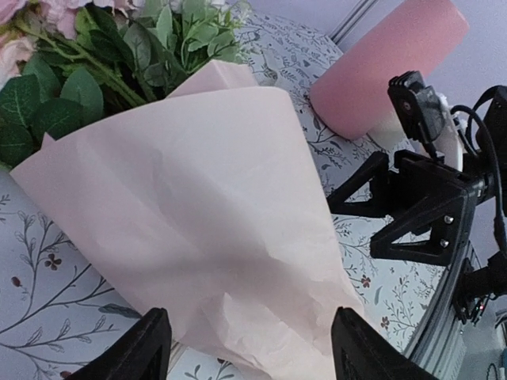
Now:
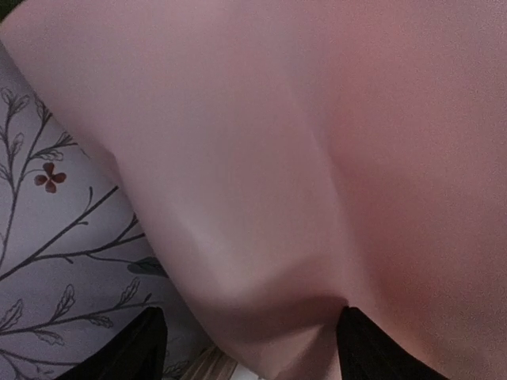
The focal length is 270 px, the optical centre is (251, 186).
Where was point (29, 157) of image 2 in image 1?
[40, 251]
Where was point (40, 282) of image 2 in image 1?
[51, 317]
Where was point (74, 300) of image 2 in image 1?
[70, 327]
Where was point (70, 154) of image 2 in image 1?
[63, 248]
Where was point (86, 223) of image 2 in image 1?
[74, 286]
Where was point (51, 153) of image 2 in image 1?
[51, 248]
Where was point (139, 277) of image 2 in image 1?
[105, 315]
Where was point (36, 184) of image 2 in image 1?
[45, 265]
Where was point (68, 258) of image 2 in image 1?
[65, 305]
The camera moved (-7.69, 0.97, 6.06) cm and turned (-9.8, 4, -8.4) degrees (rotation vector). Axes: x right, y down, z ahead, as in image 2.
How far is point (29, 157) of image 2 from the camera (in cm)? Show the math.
In image 1: (40, 251)
Lens distortion: too large to triangulate
Depth: about 8.1 cm
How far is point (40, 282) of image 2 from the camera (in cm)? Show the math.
In image 1: (51, 317)
Lens distortion: too large to triangulate
Depth: about 7.3 cm
